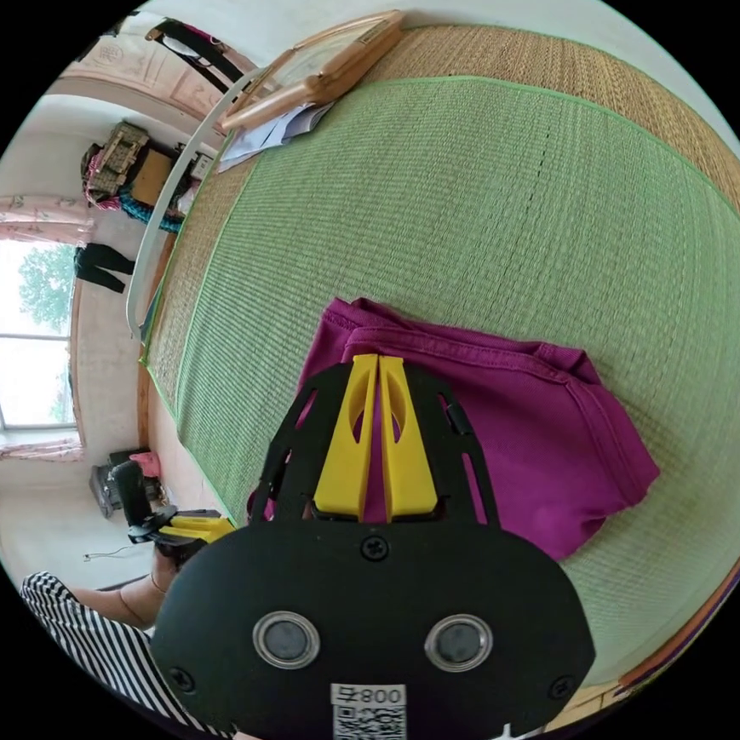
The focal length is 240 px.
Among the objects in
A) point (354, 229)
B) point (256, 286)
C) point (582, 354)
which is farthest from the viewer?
point (256, 286)

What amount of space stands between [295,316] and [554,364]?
0.868ft

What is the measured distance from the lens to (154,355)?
1.643 ft

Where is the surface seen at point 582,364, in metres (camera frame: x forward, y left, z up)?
(0.135, -0.158, 0.004)

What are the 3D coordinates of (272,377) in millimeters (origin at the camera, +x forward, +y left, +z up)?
(285, 122, -10)

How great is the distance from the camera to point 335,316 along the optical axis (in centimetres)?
20.9

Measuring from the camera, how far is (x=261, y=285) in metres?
0.304

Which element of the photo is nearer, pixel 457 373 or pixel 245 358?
pixel 457 373

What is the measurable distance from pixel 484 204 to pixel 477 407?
0.605 feet

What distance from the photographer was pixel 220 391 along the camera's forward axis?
340 mm

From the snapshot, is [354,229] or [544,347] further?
[354,229]

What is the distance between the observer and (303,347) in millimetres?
265

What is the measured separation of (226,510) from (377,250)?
0.459 meters

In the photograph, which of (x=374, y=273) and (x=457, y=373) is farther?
(x=374, y=273)

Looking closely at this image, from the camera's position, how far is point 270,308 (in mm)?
293

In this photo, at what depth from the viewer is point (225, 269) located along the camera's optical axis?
1.153 feet

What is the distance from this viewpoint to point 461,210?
0.187 meters

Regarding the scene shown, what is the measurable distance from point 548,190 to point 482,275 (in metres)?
0.116

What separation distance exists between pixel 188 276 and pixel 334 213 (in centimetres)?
41.7

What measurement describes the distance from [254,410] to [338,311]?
0.193 meters

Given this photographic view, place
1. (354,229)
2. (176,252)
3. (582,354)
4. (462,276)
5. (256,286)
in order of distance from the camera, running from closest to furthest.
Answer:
(582,354)
(462,276)
(354,229)
(256,286)
(176,252)

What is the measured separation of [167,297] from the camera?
48.5 centimetres

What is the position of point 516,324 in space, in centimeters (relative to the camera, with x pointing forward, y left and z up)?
(17.1, -12.0, 3.6)
